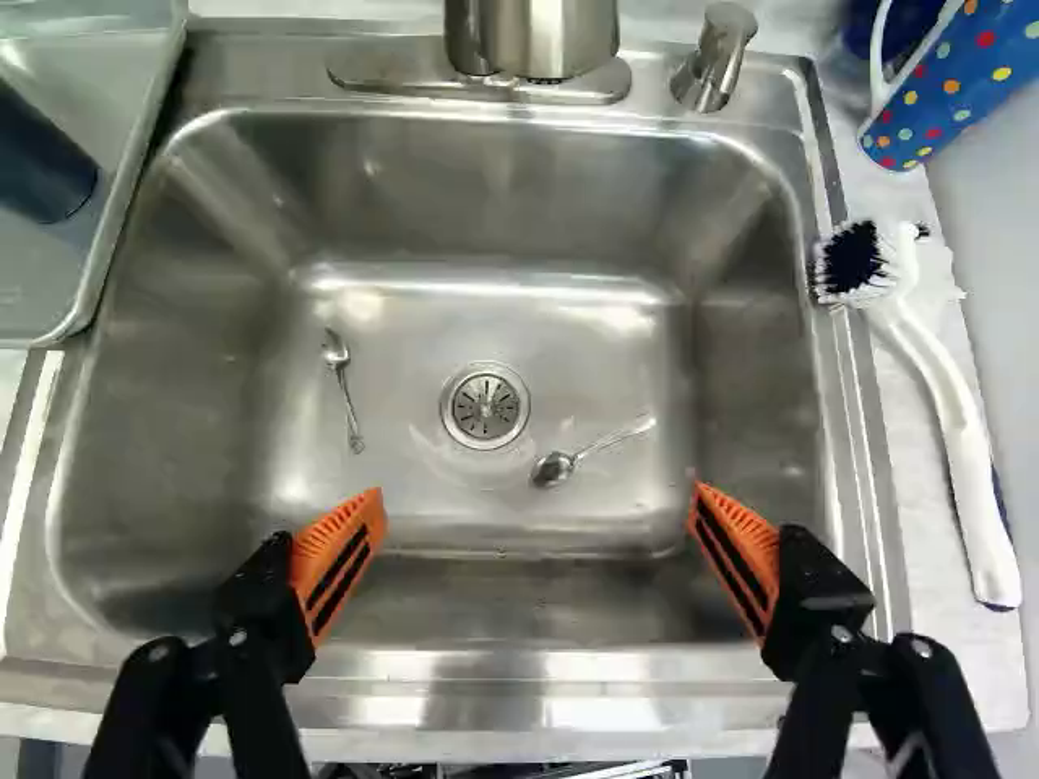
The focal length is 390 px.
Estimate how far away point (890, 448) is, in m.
0.29
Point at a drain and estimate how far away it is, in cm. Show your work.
Location: (484, 404)
Edges: (454, 438), (517, 375)
Span in pixels = √((517 - 454)² + (438 - 375)²) = 89 px
Actual span ≈ 11.0 cm
Depth = focal length · actual span / span in pixels = 390 · 11.0 / 89 = 48.2 cm
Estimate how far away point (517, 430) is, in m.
0.47
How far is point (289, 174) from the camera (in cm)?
37.3
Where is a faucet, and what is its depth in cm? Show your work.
Location: (705, 77)
Edges: (696, 47), (738, 68)
Span in pixels = √((738 - 696)² + (68 - 47)²) = 47 px
Actual span ≈ 3.8 cm
Depth = focal length · actual span / span in pixels = 390 · 3.8 / 47 = 31.5 cm
